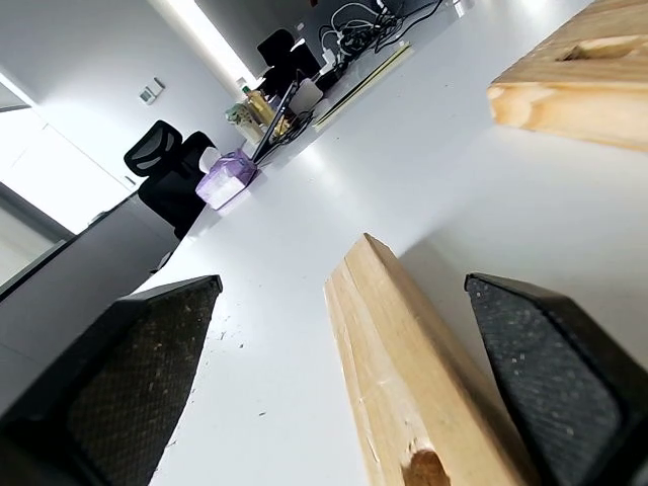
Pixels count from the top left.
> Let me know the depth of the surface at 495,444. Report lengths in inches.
~3 in.
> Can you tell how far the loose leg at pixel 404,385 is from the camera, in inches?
~3 in.
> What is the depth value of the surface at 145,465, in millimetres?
~61 mm.
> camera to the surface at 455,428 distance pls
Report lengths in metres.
~0.07 m.
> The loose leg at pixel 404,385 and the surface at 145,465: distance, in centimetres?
~6 cm.
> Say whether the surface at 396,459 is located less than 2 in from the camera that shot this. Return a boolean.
False
